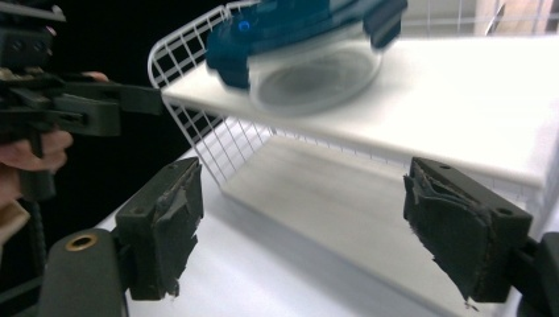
1. Please identify which of the spot at pixel column 17, row 81 and the spot at pixel column 273, row 205 is nearest the camera.
The spot at pixel column 17, row 81
2. 30 cm: is the spot at pixel column 319, row 210 farther than that from the camera? (yes/no)
Yes
3. Say how much deeper the spot at pixel column 534, row 122 sits than the spot at pixel column 425, row 175. Round it.
9 cm
